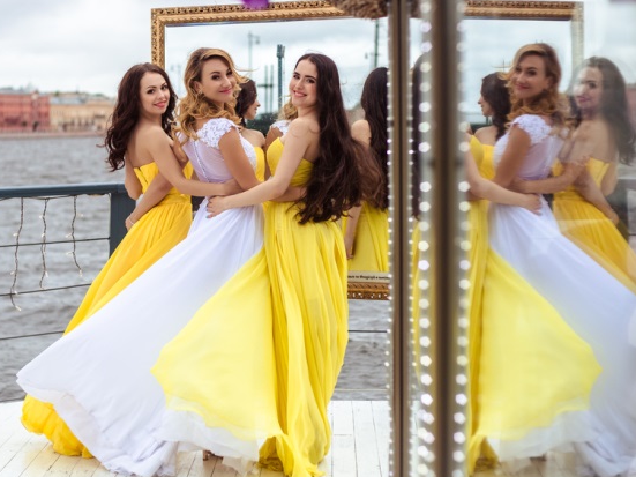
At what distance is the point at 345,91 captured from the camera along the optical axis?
4.67 meters

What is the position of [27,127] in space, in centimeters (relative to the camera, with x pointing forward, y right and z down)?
(2355, -681, -260)

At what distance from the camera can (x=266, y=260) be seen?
4.11 m

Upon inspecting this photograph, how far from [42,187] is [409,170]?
10.0ft

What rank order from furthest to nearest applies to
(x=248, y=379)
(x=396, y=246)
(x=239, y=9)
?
(x=239, y=9) → (x=248, y=379) → (x=396, y=246)

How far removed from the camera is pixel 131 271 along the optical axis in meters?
4.33

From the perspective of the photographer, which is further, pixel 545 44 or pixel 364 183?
pixel 364 183

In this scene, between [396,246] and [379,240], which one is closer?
[396,246]

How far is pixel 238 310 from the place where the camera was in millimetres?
3931

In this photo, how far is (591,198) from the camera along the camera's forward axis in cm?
147

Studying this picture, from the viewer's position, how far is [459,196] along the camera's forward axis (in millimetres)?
1632

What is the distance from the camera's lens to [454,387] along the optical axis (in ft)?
5.45

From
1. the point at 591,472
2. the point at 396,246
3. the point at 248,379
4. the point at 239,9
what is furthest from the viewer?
the point at 239,9

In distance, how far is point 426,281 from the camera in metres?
1.74

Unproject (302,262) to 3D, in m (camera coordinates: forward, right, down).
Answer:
(4.06, -0.06, 0.10)

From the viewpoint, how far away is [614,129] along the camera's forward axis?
131 cm

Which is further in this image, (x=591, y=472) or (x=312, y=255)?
(x=312, y=255)

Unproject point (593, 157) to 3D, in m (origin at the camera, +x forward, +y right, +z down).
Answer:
(1.46, 0.39, -0.11)

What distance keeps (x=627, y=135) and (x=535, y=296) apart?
19.4 inches

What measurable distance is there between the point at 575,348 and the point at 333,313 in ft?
8.50

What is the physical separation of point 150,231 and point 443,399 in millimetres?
2959

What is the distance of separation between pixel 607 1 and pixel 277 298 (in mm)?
2865

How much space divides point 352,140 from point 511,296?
2401 mm
